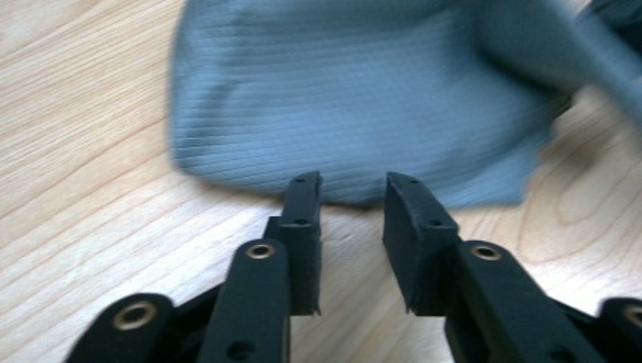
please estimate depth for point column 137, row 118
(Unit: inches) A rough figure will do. Somewhere near 5 in.
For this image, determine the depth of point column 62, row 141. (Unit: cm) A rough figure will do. Around 13 cm.
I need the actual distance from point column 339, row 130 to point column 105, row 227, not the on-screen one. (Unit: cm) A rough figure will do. Roughly 9 cm.
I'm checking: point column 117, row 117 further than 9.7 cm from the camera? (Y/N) Y
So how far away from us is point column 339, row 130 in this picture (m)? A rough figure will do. Roughly 0.10 m from the viewpoint.
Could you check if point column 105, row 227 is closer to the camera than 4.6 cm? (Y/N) N
